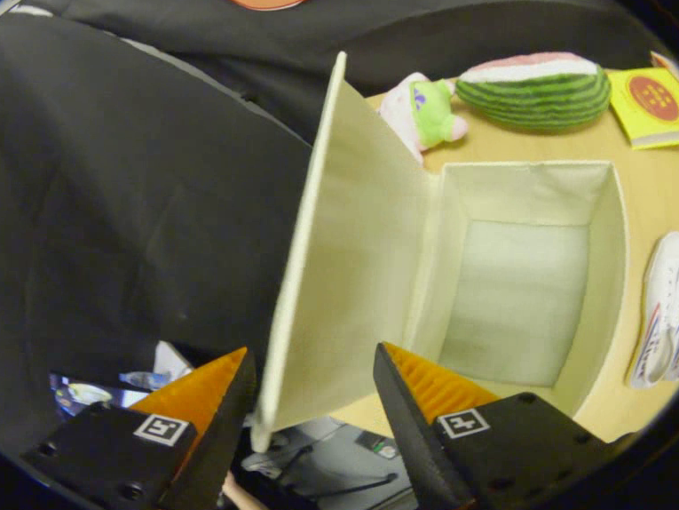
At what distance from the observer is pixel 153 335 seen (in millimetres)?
761

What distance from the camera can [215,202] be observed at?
784mm

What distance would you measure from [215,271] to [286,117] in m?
0.621

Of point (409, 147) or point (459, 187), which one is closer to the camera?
point (459, 187)

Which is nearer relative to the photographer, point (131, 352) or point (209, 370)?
point (209, 370)

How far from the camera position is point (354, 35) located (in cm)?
44.1

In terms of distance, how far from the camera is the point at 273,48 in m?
0.513

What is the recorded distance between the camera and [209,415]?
80 mm

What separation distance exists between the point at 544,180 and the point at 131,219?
2.933 ft

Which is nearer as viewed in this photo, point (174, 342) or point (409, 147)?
point (409, 147)

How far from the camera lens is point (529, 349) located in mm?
314

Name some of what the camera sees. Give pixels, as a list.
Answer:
- watermelon-shaped plush (534,93)
- yellow book (659,106)
- cream fabric storage box (609,266)
- wooden table (659,196)

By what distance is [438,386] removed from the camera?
4.12 inches

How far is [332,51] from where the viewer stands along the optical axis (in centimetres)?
50.4

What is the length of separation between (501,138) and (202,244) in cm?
83.9

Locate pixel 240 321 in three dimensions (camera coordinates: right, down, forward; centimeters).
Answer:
(-35.4, 28.3, 97.9)

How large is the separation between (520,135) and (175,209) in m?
0.866

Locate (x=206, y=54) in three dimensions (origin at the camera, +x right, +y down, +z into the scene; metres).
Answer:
(-0.355, -0.637, 0.533)
